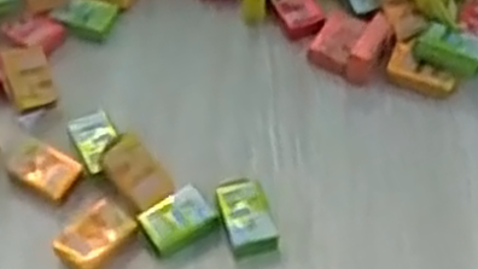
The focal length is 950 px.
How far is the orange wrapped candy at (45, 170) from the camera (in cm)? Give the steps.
Opposite edges: (13, 150), (74, 186)
True size ≈ 2.6 cm
Apparent size = sqrt((74 - 13)^2 + (186 - 150)^2) = 71 px
Distance from the camera = focal length * true size / apparent size = 950 * 2.6 / 71 = 34.8 cm
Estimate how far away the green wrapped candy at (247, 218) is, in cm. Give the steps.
Opposite edges: (234, 179), (258, 254)
True size ≈ 2.8 cm
Apparent size = sqrt((258 - 234)^2 + (254 - 179)^2) = 79 px
Distance from the camera = focal length * true size / apparent size = 950 * 2.8 / 79 = 33.7 cm
